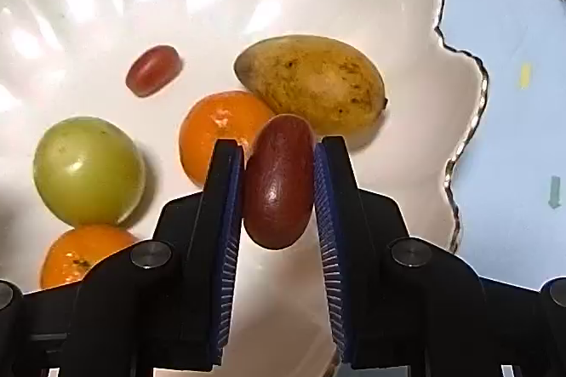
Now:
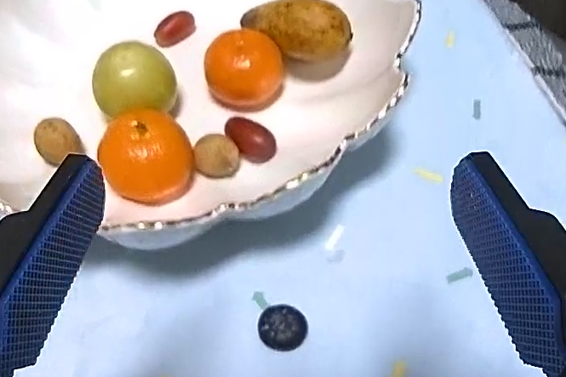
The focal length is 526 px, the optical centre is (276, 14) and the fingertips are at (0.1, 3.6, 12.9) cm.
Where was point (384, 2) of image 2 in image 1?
[433, 53]
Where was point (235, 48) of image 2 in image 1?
[215, 131]
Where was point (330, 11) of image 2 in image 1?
[352, 74]
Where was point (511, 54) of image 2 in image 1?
out of view
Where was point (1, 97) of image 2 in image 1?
out of view
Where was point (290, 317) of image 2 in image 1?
out of view
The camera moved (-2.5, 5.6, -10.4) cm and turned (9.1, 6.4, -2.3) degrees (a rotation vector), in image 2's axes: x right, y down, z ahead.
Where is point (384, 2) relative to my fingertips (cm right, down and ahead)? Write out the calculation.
Match in image 1: (433, 53)
Lens distortion: small
With the camera's turn undone = (433, 53) rotated by (-9.1, -6.4, 2.3) degrees = (371, 142)
Parallax in y = 142 − 2 = 140 px
Pixels from centre = 142 − 14 = 128 px
Depth = (focal length × move down − pixels from centre × move ahead) / parallax = (526 × 5.6 − 128 × (-10.4)) / 140 = (2945.6 − (-1331.2)) / 140 = 4276.8 / 140 = 30.5 cm
Right of the camera = (x − centre x) × depth / focal length = (384 − 276) × 30.5 / 526 = 6.3 cm
Down from the camera = (y − centre y) × depth / focal length = (2 − 14) × 30.5 / 526 = -0.7 cm
From the fingertips = (right, down, depth) − fingertips = (6.3, -0.7, 30.5) − (0.1, 3.6, 12.9) = (6.2, -4.3, 17.6) cm
Between the fingers? no
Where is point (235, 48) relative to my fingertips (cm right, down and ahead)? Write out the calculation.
Match in image 1: (215, 131)
Lens distortion: small
With the camera's turn undone = (215, 131) rotated by (-9.1, -6.4, 2.3) degrees = (143, 222)
Parallax in y = 222 − 48 = 174 px
Pixels from centre = 222 − 14 = 208 px
Depth = (focal length × move down − pixels from centre × move ahead) / parallax = (526 × 5.6 − 208 × (-10.4)) / 174 = (2945.6 − (-2163.2)) / 174 = 5108.8 / 174 = 29.4 cm
Right of the camera = (x − centre x) × depth / focal length = (235 − 276) × 29.4 / 526 = -2.3 cm
Down from the camera = (y − centre y) × depth / focal length = (48 − 14) × 29.4 / 526 = 1.9 cm
From the fingertips = (right, down, depth) − fingertips = (-2.3, 1.9, 29.4) − (0.1, 3.6, 12.9) = (-2.4, -1.7, 16.5) cm
Between the fingers? no
